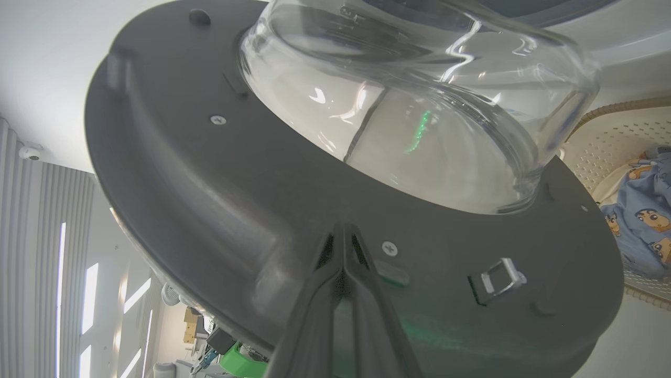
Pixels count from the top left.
**What distance is the spot at x=599, y=165 from the camera at?**
approximately 39.4 cm

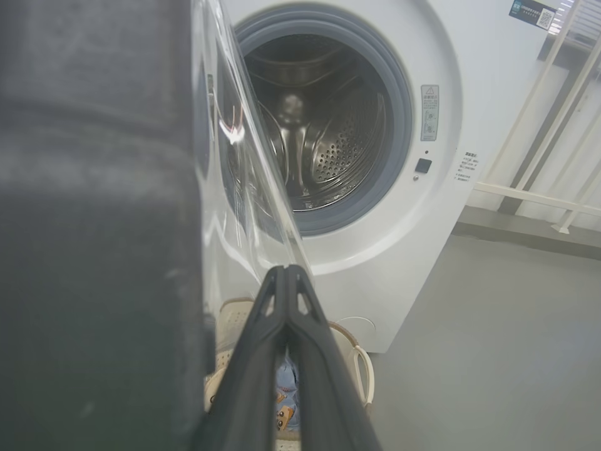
**What distance is the spot at x=421, y=326 from the camera at?**
approximately 86.5 cm

